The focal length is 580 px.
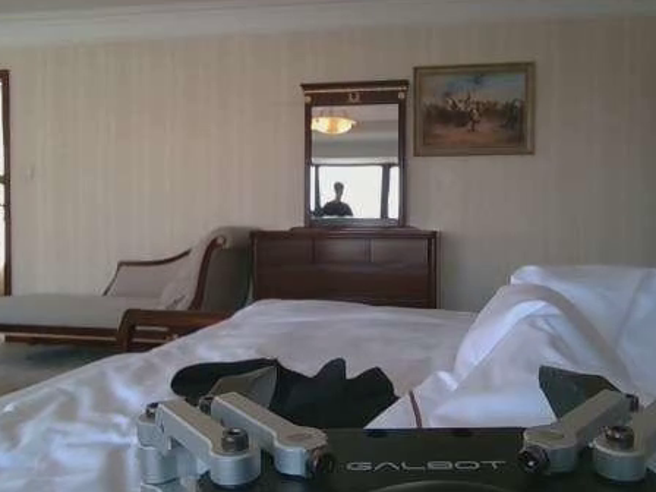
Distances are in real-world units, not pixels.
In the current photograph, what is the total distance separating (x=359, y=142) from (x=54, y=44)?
244.1 cm

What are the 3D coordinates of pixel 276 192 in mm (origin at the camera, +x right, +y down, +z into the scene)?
(-360, -376, 4106)

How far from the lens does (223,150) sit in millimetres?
4184

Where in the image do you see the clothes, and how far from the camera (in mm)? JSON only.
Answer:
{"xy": [338, 393], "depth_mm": 778}

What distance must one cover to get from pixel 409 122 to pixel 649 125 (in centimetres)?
154.8

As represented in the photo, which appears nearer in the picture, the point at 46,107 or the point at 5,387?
the point at 5,387

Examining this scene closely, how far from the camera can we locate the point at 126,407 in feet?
2.931

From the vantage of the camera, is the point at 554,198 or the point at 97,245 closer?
the point at 554,198

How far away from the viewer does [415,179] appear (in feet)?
12.739

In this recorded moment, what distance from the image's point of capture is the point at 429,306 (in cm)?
340.5

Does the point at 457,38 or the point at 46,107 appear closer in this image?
the point at 457,38

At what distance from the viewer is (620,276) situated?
70.7cm

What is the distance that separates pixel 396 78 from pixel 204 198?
159.9cm

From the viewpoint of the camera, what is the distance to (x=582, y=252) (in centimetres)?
364.3

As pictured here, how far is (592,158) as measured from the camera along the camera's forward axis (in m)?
3.613

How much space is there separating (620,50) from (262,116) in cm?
242.2

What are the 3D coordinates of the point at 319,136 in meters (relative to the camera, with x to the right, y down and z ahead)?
(-0.051, -0.749, 3.978)

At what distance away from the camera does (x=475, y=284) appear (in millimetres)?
3811
